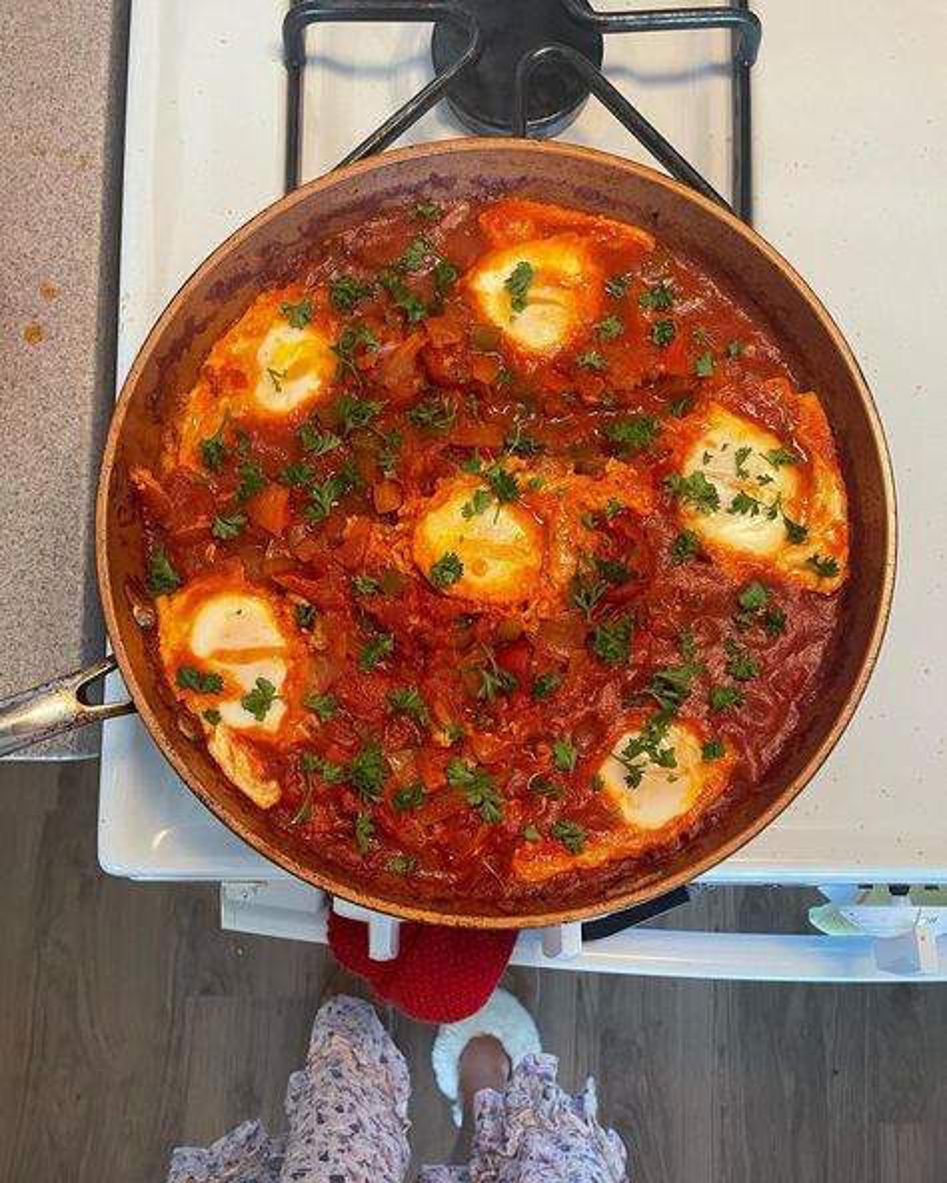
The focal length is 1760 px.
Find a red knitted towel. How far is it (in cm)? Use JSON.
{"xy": [428, 966], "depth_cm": 81.9}
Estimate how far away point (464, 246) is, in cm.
68.8
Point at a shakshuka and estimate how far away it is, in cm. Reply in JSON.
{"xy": [492, 552], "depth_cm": 66.4}
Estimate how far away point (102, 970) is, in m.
1.070
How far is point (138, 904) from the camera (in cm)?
107.1
